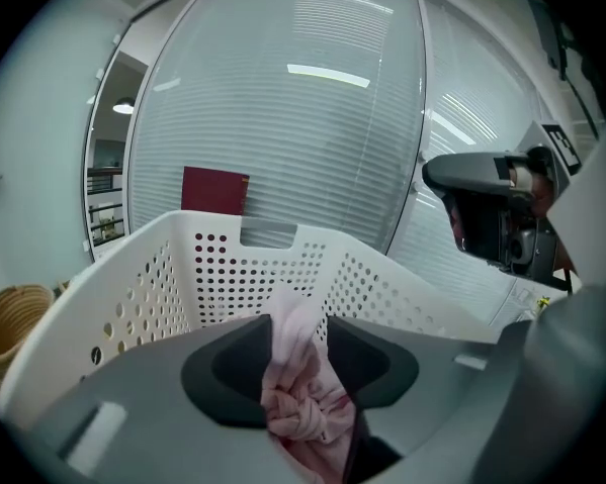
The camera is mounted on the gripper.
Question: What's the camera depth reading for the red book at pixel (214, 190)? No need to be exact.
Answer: It's 35 cm away.

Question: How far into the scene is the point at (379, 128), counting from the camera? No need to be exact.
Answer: Close to 37 cm.

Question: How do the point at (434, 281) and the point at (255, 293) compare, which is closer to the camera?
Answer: The point at (255, 293).

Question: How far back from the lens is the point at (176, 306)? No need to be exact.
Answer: Around 15 cm.

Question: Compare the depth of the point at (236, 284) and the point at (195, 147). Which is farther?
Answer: The point at (195, 147) is further.

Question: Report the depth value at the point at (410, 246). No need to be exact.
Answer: 48 cm, roughly.

